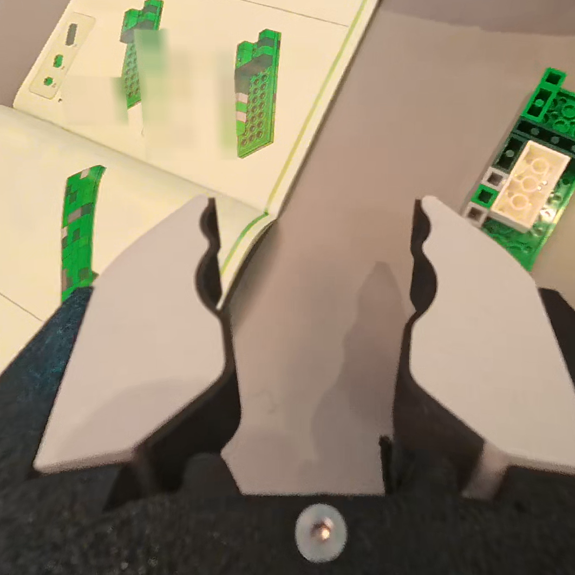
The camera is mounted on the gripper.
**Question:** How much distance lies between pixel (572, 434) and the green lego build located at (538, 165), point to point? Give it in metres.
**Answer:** Looks like 0.130 metres.

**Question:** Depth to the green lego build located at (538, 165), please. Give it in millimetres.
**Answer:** Its depth is about 159 millimetres.

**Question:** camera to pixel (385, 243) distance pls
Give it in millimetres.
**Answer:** 188 millimetres, roughly.

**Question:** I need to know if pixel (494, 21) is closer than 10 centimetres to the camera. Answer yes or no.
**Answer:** no

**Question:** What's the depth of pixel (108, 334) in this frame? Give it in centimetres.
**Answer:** Roughly 8.4 centimetres from the viewpoint.

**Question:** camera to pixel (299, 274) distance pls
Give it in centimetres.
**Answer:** It's 19.8 centimetres away.

